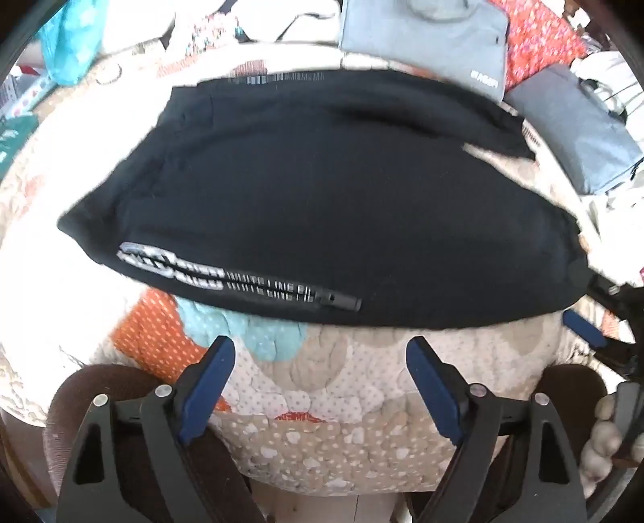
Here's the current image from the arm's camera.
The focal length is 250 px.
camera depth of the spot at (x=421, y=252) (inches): 5.8
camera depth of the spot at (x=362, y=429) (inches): 4.9
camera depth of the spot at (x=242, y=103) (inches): 7.9
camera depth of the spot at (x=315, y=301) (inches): 5.2
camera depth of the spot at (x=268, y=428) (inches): 4.9
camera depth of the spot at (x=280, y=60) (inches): 11.7
